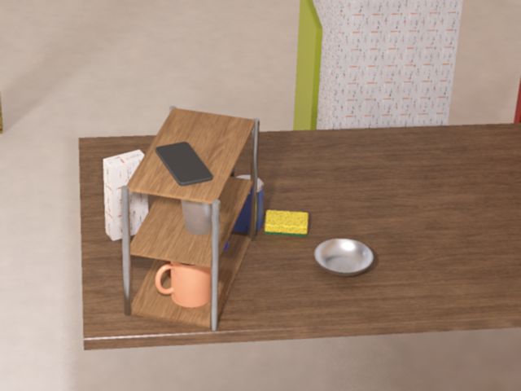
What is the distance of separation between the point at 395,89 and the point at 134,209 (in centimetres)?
111.1

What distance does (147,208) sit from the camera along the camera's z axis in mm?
2954

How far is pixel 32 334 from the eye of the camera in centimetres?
370.3

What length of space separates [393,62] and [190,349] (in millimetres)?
957

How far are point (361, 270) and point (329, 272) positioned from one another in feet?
0.221

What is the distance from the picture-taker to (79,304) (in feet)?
12.541

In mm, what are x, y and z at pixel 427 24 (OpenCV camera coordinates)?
(452, -461, 3686)

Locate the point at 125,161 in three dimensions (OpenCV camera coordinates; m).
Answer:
(-0.283, -0.071, 2.868)

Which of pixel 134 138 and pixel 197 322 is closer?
pixel 197 322

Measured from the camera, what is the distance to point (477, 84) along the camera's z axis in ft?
16.442

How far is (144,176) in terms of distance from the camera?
8.567 ft

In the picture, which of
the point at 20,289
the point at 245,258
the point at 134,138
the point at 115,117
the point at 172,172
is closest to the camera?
the point at 172,172

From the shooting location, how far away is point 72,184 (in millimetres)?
4345

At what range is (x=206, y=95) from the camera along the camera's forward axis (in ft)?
15.975

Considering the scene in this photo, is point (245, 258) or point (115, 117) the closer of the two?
point (245, 258)

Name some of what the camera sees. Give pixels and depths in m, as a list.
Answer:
- mug (186, 283): 2.721 m
- box (113, 182): 2.872 m

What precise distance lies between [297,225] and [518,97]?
4.222 ft

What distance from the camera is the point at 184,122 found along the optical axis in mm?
2790
